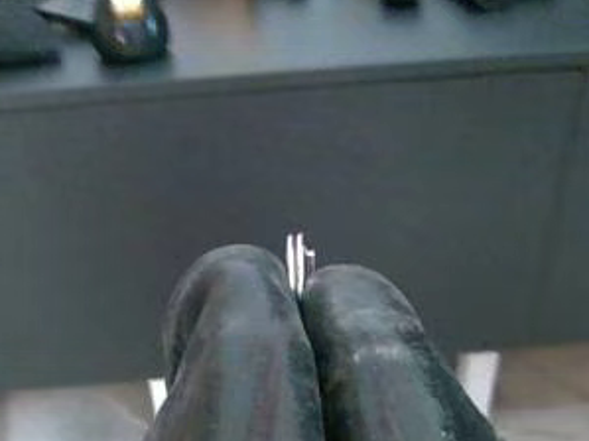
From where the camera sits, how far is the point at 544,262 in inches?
33.29

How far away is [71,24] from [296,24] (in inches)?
8.81

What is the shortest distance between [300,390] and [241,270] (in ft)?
0.068

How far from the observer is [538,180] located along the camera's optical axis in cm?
79.4

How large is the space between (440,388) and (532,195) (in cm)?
76.9

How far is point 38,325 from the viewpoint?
0.815 m

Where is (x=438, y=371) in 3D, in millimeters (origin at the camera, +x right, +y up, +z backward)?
(13, -13, -71)

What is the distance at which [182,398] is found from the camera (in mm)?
63

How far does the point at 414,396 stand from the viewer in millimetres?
65

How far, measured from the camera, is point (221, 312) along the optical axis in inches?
2.90

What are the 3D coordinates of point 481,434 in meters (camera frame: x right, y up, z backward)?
(0.015, -0.017, -0.064)

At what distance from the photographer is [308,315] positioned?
84 mm

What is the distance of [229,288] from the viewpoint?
3.08 inches

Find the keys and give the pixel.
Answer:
(298, 256)
